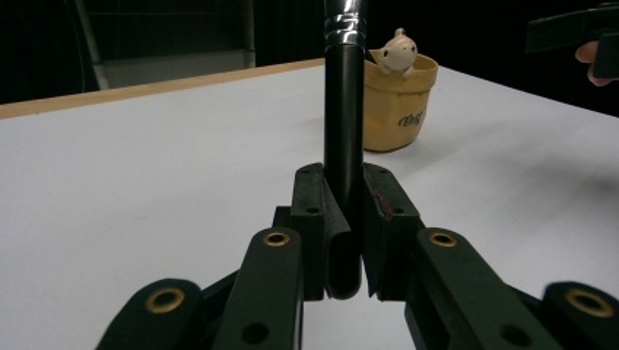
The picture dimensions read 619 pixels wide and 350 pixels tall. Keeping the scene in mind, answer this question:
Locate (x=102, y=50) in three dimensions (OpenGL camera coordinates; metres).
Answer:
(-0.891, 0.541, -1.352)

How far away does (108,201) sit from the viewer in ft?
0.71

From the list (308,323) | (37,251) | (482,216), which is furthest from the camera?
(482,216)

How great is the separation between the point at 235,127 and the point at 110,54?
1.41 m

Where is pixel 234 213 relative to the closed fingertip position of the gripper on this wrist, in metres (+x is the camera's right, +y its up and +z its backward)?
(-0.061, -0.018, -0.103)

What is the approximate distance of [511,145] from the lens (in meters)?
0.34

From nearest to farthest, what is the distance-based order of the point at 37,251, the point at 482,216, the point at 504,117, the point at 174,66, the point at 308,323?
the point at 308,323, the point at 37,251, the point at 482,216, the point at 504,117, the point at 174,66

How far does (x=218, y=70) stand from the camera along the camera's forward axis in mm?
1718

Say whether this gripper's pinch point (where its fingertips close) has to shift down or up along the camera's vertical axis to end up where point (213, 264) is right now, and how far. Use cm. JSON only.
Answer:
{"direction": "down", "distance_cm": 4.3}

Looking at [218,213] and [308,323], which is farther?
[218,213]

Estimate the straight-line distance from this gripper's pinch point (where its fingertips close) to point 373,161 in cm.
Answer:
18.2

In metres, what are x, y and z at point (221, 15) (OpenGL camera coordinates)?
(-0.453, 0.817, -1.603)

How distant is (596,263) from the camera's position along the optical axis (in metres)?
0.21

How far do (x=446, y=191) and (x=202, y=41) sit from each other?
1.65 m

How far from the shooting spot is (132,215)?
20.7cm

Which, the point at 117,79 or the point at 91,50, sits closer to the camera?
the point at 91,50

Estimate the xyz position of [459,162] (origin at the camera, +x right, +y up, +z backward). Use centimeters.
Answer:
(14.0, 1.2, -29.8)

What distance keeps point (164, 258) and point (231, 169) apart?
0.10 meters

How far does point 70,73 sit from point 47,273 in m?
1.55

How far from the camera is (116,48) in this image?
1.38m

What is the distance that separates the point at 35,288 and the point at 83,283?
22 mm

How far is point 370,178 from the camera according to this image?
84 millimetres

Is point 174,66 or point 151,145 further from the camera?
point 174,66

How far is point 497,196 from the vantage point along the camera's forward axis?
259 mm

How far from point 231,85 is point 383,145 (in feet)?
0.76

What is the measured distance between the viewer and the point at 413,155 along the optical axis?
0.30m

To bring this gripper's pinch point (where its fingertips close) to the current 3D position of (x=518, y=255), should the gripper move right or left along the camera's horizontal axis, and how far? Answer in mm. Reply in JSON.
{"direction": "right", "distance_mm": 127}
